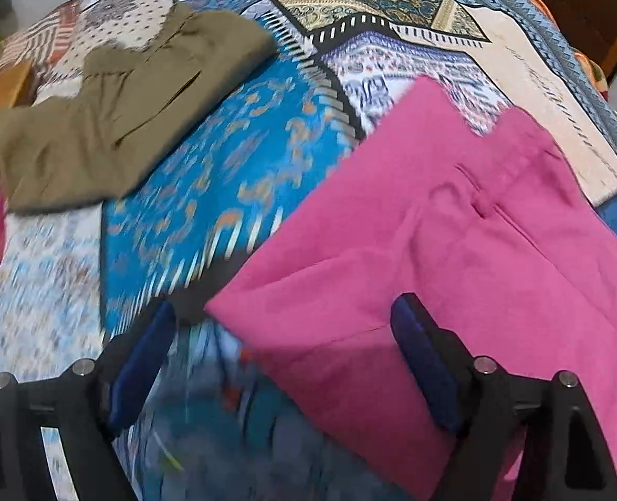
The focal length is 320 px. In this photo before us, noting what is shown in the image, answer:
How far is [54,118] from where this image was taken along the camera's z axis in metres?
0.250

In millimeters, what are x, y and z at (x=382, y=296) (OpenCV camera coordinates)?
(27, 17, 117)

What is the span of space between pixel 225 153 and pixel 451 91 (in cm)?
16.9

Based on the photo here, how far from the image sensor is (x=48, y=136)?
0.238 meters

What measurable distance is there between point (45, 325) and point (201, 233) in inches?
6.34

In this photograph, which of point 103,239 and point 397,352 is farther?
point 103,239

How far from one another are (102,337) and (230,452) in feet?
0.498

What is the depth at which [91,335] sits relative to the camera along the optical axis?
0.194 meters

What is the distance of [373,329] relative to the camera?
0.110 meters

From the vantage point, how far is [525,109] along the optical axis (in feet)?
0.737

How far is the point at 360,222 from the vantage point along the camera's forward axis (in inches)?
5.17

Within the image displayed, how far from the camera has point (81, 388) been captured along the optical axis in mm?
58

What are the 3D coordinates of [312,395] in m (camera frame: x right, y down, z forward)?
(0.002, 0.051, 0.105)

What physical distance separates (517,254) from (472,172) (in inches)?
1.82

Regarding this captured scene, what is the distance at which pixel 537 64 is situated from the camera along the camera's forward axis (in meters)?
0.279

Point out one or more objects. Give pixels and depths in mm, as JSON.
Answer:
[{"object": "patchwork bedspread", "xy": [197, 214], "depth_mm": 171}]

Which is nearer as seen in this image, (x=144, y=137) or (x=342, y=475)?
(x=342, y=475)

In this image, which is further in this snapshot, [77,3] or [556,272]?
[77,3]
